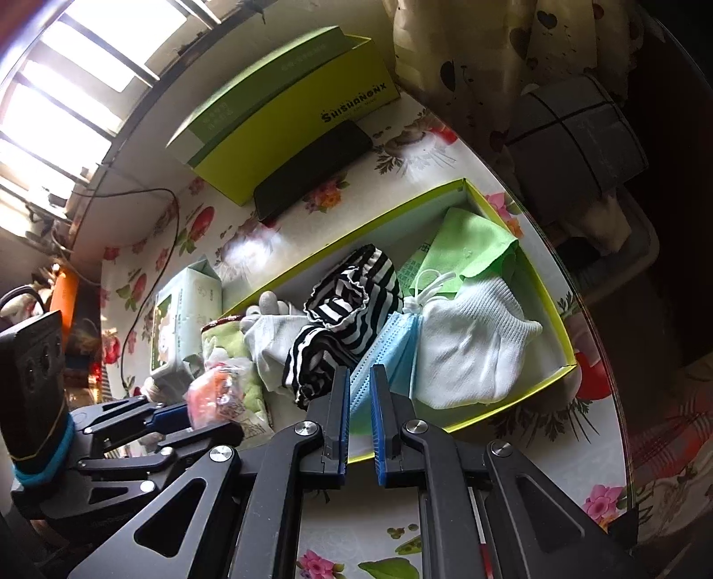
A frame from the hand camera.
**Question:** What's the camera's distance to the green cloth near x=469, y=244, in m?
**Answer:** It's about 0.189 meters away.

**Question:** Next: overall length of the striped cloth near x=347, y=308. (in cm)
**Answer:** Estimated 10.9 centimeters.

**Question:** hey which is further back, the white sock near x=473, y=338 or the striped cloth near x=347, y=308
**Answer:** The striped cloth lies farther out.

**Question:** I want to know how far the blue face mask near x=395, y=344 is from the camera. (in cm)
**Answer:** The camera is 15.5 centimeters from the blue face mask near x=395, y=344.

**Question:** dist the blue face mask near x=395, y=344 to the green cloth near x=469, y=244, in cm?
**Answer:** Roughly 9.7 centimeters.

